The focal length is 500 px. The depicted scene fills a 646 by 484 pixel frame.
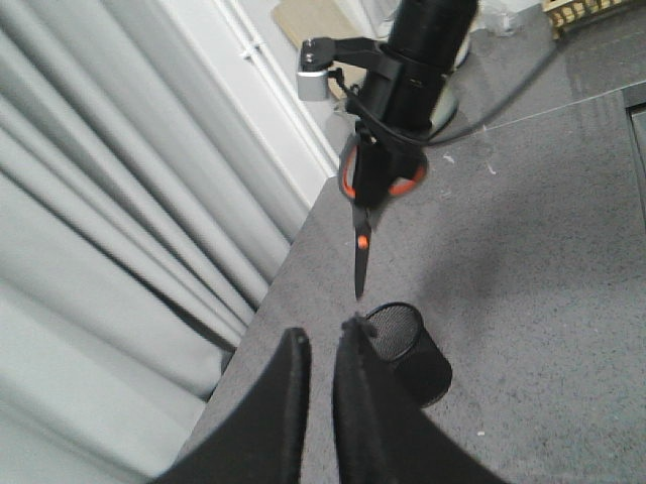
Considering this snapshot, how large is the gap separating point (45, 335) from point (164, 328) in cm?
20.5

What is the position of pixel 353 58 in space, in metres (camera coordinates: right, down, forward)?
(0.022, -0.118, 0.361)

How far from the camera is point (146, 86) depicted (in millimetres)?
848

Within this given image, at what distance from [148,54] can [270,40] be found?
311 mm

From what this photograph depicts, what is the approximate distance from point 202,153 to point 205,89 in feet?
0.447

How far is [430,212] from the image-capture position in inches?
34.62

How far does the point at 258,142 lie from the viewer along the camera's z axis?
41.24 inches

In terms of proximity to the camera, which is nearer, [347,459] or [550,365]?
[347,459]

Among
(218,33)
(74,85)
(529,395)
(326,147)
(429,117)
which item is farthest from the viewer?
(326,147)

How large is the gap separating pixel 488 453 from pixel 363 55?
407mm

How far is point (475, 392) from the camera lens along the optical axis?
0.566m

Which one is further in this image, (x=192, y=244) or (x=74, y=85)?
(x=192, y=244)

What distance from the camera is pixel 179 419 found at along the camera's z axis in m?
0.733

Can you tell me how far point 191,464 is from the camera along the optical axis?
2.48 inches

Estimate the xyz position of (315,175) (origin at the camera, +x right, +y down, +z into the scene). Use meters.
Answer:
(-0.019, -0.108, 1.168)

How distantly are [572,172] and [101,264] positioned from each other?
0.715m

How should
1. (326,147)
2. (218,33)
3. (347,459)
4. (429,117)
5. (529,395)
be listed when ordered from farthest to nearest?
(326,147)
(218,33)
(529,395)
(429,117)
(347,459)

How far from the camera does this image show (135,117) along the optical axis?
0.829 m

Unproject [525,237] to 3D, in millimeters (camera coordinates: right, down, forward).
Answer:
(288, 22, 714)

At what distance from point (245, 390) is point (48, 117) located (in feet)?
1.596

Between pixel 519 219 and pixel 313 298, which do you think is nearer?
pixel 519 219

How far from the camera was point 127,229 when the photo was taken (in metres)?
0.752

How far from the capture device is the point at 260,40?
1073mm
